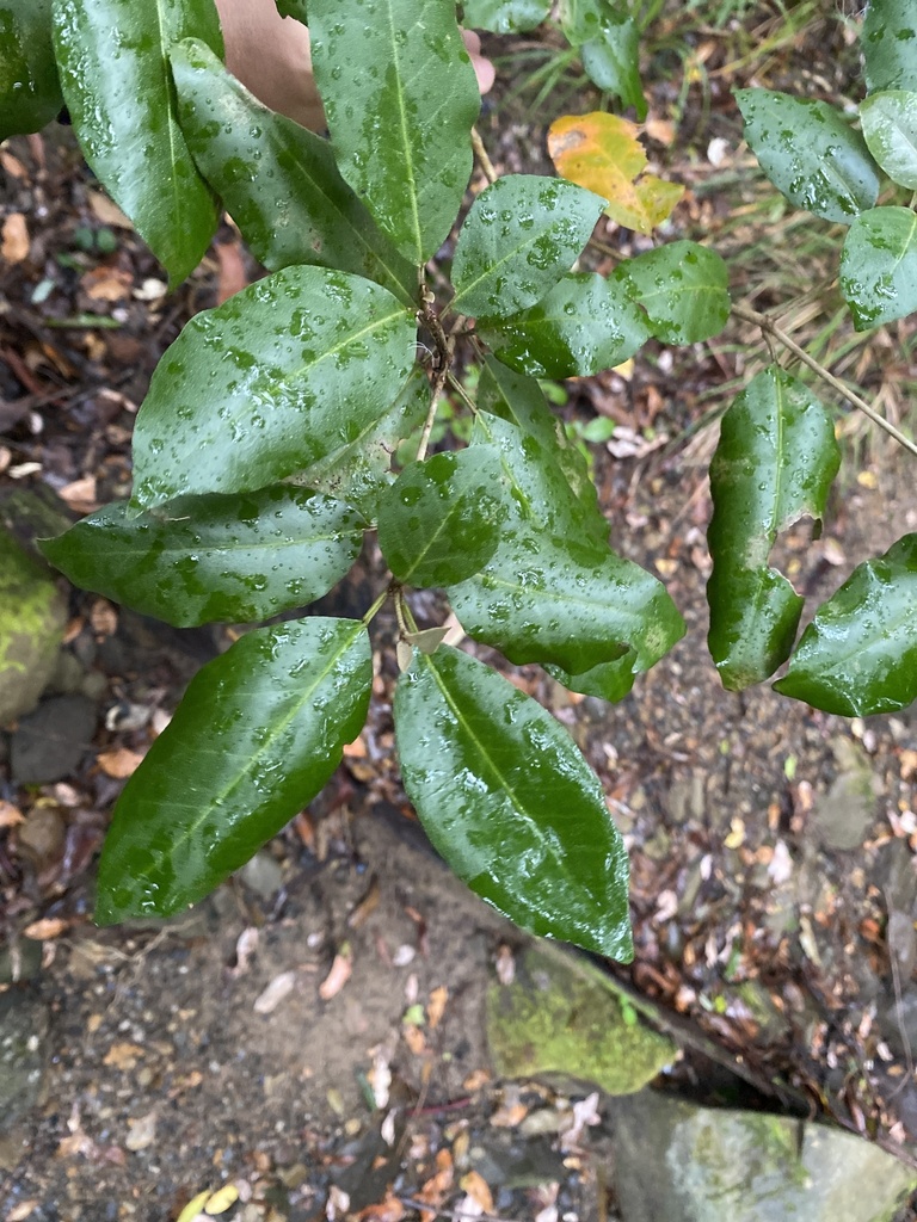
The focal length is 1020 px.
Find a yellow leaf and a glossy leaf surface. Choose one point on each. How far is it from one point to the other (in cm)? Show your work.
Yellow leaf: pixel (611, 167), depth ≈ 37.6 cm
Glossy leaf surface: pixel (754, 514), depth ≈ 32.6 cm
Difference in the image plane ≈ 13.8 cm
Depth difference = 37.6 - 32.6 = 5.0 cm
Straight-line distance = √(difference in the image plane² + depth difference²) = √(13.8² + 5.0²) = 14.7 cm
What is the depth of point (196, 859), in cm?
26.4
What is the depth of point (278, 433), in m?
0.241
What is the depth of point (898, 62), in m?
0.320
